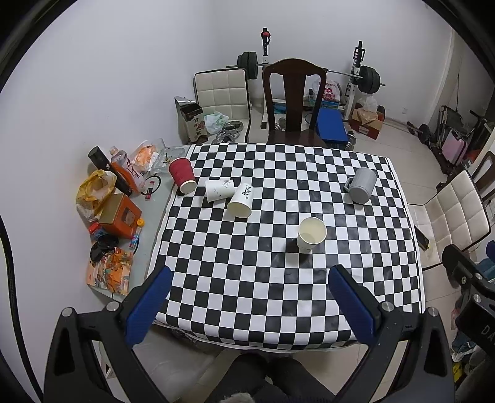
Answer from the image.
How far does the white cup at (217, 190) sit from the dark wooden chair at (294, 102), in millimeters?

That's roughly 985 millimeters.

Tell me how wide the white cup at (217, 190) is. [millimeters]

roughly 65 millimeters

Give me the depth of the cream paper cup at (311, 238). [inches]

18.8 inches, roughly.

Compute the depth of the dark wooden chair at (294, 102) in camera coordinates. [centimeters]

I'd say 115.9 centimeters.

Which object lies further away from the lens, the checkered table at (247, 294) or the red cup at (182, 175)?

Farther: the red cup

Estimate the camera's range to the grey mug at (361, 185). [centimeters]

About 54.3 centimeters.

